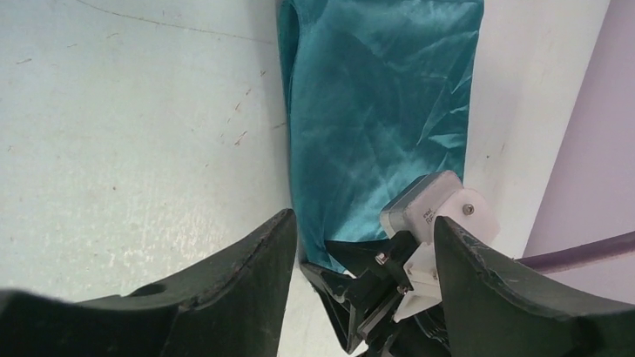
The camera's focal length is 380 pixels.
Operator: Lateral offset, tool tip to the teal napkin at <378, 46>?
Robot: Right 10 mm
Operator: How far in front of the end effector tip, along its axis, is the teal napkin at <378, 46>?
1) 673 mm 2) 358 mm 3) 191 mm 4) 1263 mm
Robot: 3
